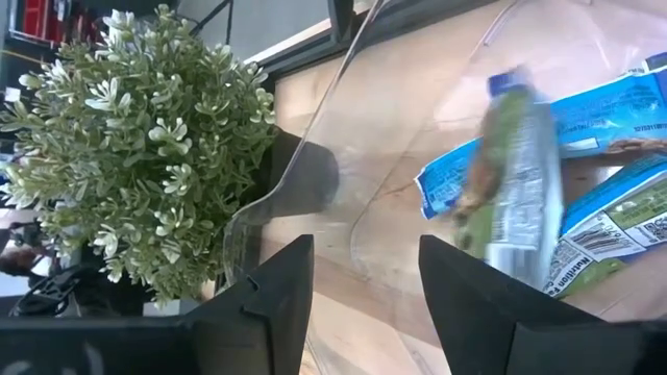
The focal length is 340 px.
Relative to the jaws and in their own frame, the plant at pixel (156, 135) is 102 millimetres to the left, 21 millimetres up and 75 millimetres forward.
